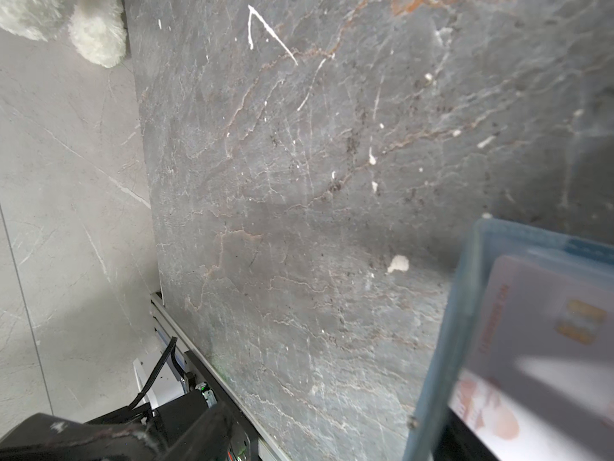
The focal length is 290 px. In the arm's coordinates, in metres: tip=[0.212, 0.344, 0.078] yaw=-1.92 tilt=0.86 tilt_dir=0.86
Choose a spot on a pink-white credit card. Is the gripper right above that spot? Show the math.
Pink-white credit card: pixel (594, 361)
Where the gripper would land: (425, 349)
Gap right in the picture ≈ 0.058 m
Gap up in the picture ≈ 0.022 m (measured in the arm's xy plane; from this camera angle, the point appears below the landing spot)
Picture right, in the arm's axes = (cos(yaw), sin(yaw)) = (cos(-1.92), sin(-1.92)) = (-0.342, -0.940)
Picture up, in the arm's axes = (-sin(yaw), cos(yaw)) = (0.940, -0.342)
Move = gap right * picture right + gap up * picture up = 0.058 * (-0.342, -0.940) + 0.022 * (0.940, -0.342) = (0.001, -0.062) m
Target = tip + move = (0.212, 0.344) + (0.001, -0.062) = (0.213, 0.282) m
Length of the move = sqrt(0.001^2 + (-0.062)^2) = 0.062 m
Lined up (within 0.02 m)? 0.062 >= 0.02, so no
